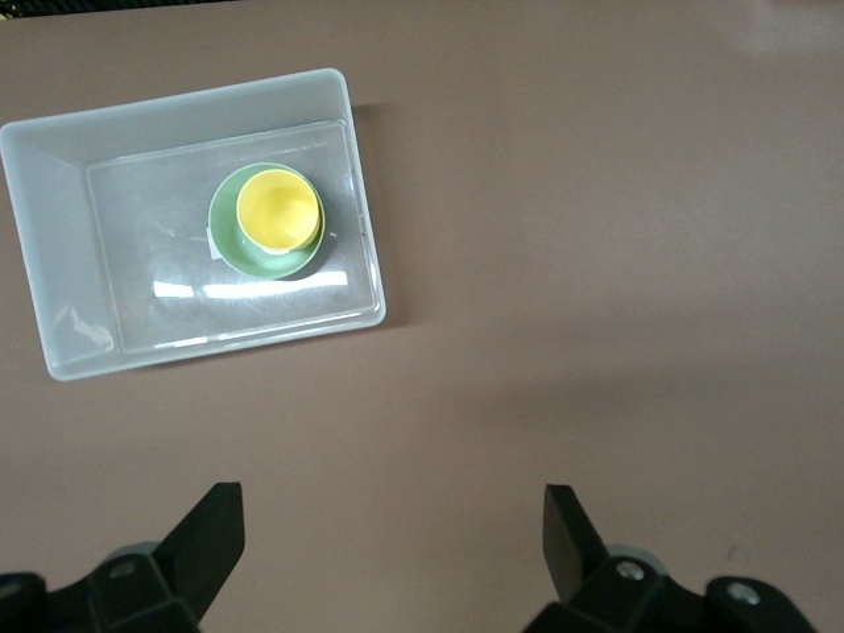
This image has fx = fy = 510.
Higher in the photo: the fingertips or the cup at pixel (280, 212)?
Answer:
the cup at pixel (280, 212)
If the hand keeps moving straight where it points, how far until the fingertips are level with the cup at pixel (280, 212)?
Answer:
38.2 cm
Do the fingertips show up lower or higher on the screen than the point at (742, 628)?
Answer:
higher
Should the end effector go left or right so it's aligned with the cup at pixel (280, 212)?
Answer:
left
